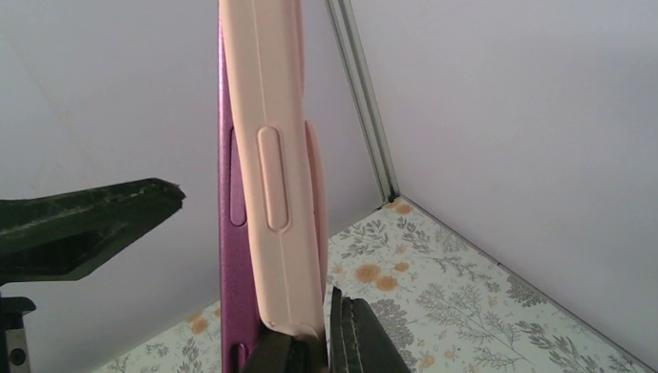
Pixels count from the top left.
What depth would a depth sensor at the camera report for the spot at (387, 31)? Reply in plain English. Looking through the camera, the spot at (387, 31) is about 0.579 meters away.
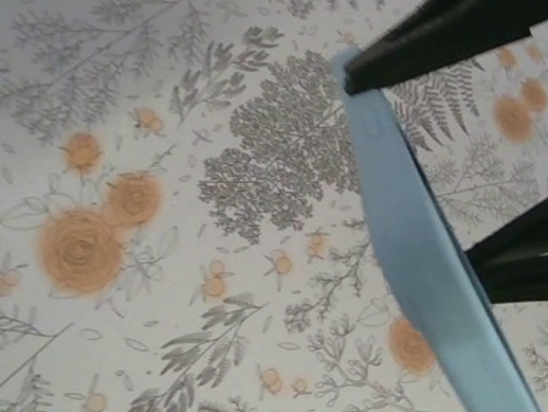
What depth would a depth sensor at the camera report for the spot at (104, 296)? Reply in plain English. Looking through the camera, the spot at (104, 296) is about 0.330 meters away.
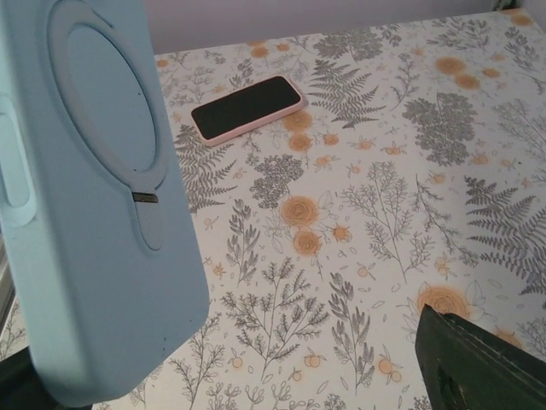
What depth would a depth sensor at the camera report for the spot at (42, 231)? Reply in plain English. Looking through the camera, the spot at (42, 231) is about 0.070 meters away.
